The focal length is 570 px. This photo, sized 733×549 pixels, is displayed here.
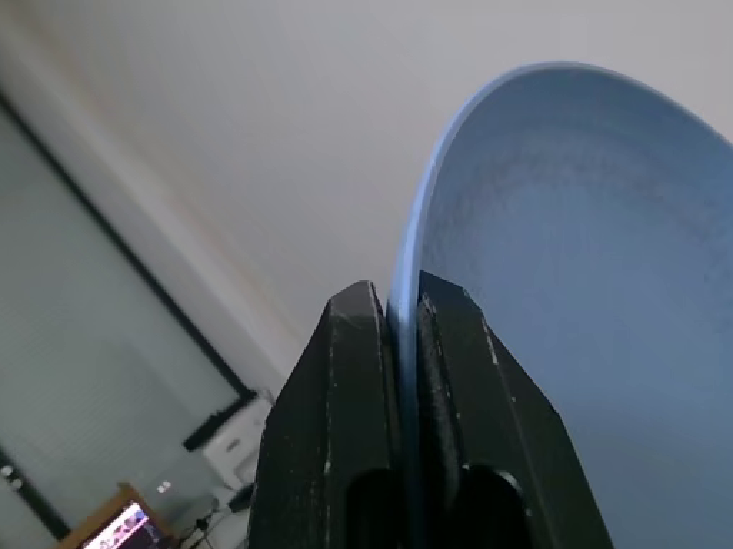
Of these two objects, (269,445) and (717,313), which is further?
(717,313)

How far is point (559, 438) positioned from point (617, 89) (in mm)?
134

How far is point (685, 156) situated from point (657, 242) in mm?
33

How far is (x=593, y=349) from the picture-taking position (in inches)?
5.85

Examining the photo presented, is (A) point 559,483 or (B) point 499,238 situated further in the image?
(B) point 499,238

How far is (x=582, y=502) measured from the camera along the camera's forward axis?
62 mm

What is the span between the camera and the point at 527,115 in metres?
0.142

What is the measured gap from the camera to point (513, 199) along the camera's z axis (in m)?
0.139

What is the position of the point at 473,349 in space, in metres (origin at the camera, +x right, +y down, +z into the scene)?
(0.013, 0.009, 0.072)

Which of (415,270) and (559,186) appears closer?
(415,270)

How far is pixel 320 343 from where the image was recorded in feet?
0.239

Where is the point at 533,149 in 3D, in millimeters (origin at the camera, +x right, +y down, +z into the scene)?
(42, -32, 145)

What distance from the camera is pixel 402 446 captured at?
70mm

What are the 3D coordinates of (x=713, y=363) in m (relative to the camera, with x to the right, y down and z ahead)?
(0.101, 0.026, 0.170)

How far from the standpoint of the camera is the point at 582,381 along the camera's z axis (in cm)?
14.2

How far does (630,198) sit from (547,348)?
0.204ft

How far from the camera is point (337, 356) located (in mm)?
69

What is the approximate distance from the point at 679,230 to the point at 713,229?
0.015 meters

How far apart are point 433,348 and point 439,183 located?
0.172 ft

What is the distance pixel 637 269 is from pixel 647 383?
3.3cm

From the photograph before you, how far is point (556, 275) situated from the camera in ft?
0.482
